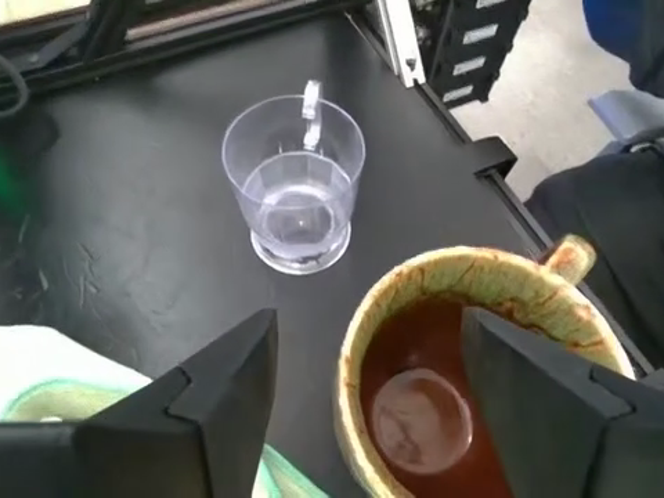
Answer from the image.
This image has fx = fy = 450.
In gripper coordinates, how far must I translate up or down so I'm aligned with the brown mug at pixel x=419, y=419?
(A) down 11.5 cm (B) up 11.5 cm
A
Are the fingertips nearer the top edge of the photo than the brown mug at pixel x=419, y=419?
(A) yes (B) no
A
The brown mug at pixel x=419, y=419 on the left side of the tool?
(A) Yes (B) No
B
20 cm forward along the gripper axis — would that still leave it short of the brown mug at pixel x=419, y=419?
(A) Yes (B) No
B
